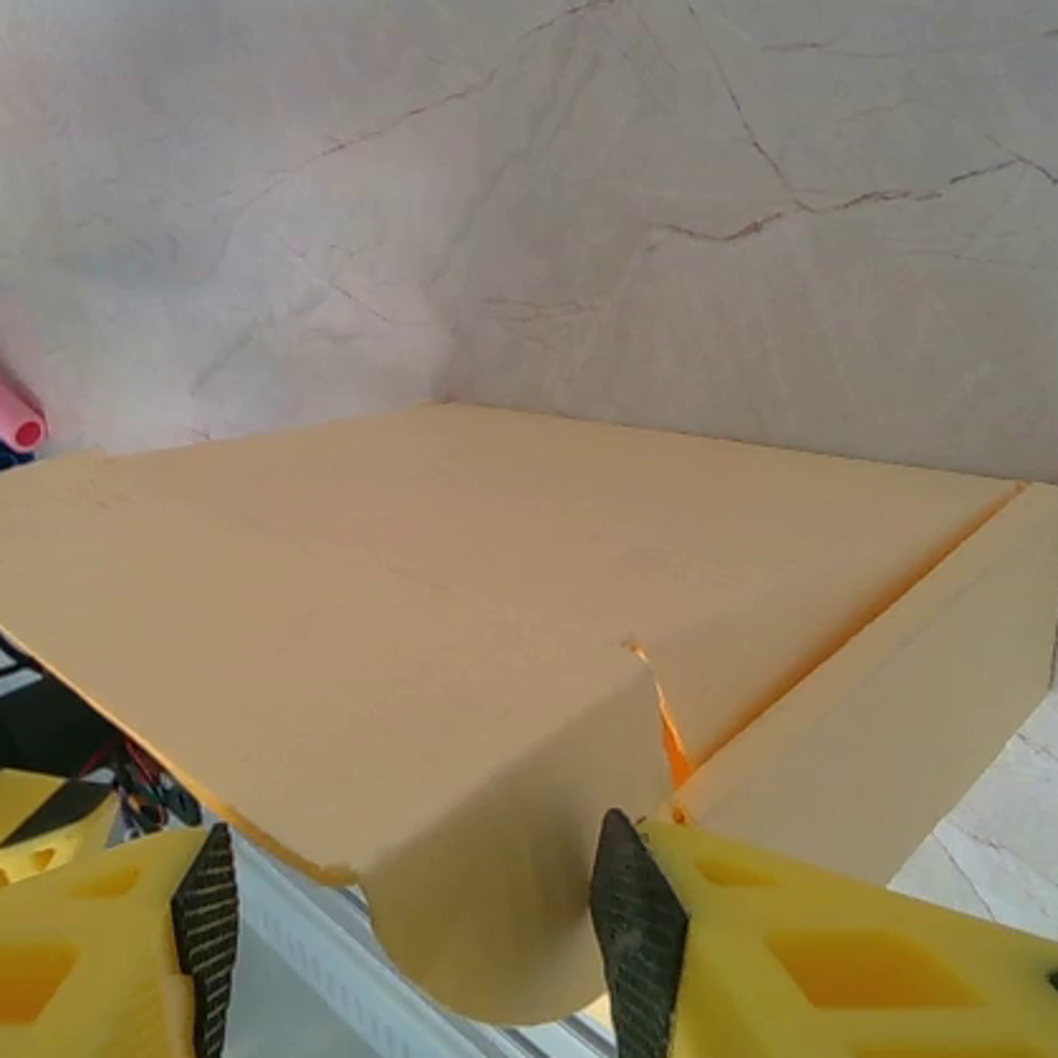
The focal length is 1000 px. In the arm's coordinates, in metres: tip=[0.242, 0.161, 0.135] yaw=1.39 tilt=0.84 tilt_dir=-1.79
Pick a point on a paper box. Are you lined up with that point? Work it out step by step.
Paper box: at (405, 637)
Where the gripper would land if it went straight down: (941, 512)
Gap right in the image ≈ -0.022 m
Gap up in the image ≈ 0.008 m (as if seen from straight overhead; perspective puts the point's pixel below the landing spot)
Image right, in the arm's axes = (cos(yaw), sin(yaw)) = (cos(1.39), sin(1.39)) = (0.180, 0.984)
Image up, in the arm's axes = (-sin(yaw), cos(yaw)) = (-0.984, 0.180)
Move = gap right * image right + gap up * image up = -0.022 * (0.180, 0.984) + 0.008 * (-0.984, 0.180) = (-0.012, -0.020) m
Target = tip + move = (0.242, 0.161) + (-0.012, -0.020) = (0.230, 0.141) m
Length of the move = sqrt((-0.012)^2 + (-0.020)^2) = 0.023 m
Lined up (within 0.02 m)? 0.023 >= 0.02, so no
